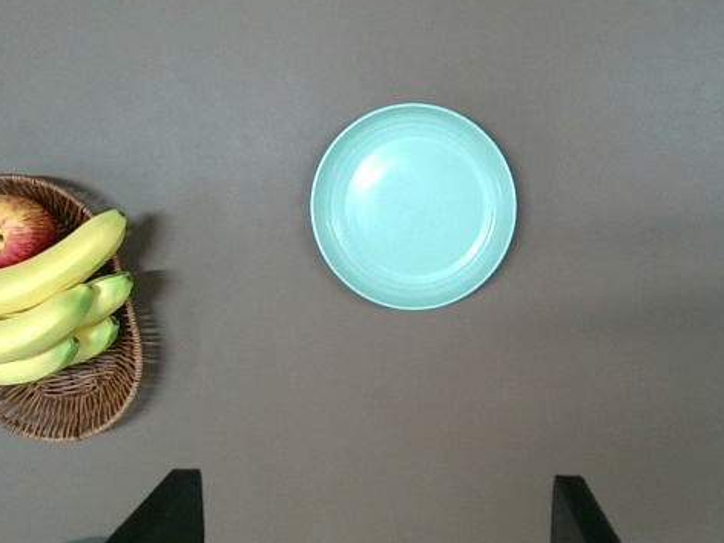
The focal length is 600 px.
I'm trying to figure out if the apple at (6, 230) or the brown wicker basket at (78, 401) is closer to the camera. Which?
Going with the apple.
